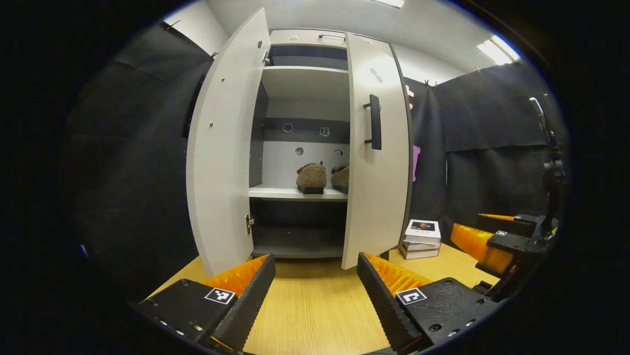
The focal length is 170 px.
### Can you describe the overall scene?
A pale cabinet with its doors open stands on a wooden surface, with brown items on a shelf inside. Dark material covers the surroundings, and a few books are piled to the right. Black and orange gripper parts reach in from the bottom and right of the view.

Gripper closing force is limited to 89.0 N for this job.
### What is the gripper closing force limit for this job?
89.0 N

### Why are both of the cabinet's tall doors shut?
They aren't shut; they're open.

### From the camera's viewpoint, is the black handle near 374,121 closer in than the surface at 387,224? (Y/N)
Y

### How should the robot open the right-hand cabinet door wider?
Grip its dark handle and swing the door gently outward on its hinges.

